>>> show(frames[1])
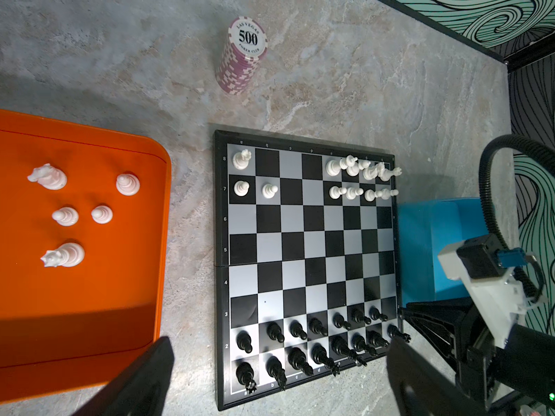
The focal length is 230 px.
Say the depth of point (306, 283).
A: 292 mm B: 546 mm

A

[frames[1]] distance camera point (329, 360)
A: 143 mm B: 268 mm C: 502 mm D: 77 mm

B

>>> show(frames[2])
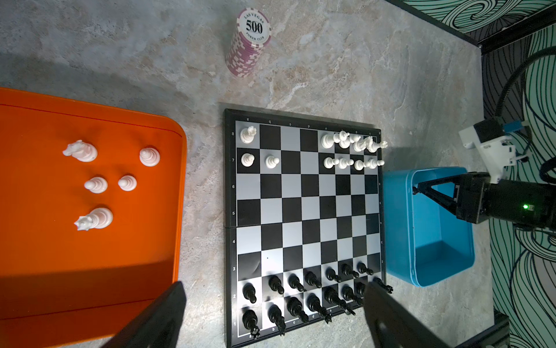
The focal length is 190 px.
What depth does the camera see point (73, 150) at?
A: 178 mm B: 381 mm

A

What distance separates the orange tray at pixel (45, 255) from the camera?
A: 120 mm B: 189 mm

B

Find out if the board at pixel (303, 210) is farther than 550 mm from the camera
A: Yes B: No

B

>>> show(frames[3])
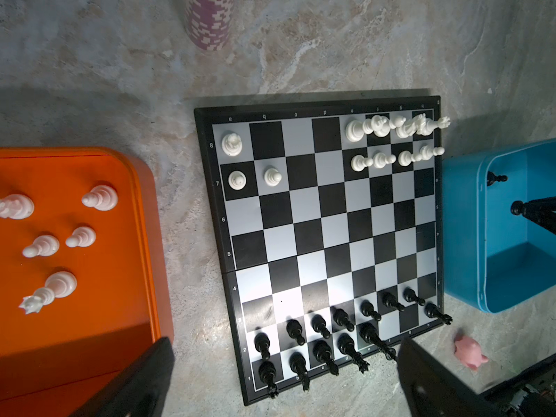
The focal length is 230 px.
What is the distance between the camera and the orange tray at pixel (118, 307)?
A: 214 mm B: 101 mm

A

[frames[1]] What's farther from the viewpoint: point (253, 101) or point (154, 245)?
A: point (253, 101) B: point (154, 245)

A

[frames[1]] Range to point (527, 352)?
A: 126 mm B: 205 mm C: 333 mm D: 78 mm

B

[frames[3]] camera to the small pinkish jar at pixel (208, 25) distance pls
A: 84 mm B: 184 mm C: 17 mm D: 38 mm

B

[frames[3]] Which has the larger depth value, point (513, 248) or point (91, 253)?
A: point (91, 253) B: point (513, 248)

B

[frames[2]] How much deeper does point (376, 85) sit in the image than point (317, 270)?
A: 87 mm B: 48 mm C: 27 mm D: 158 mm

A

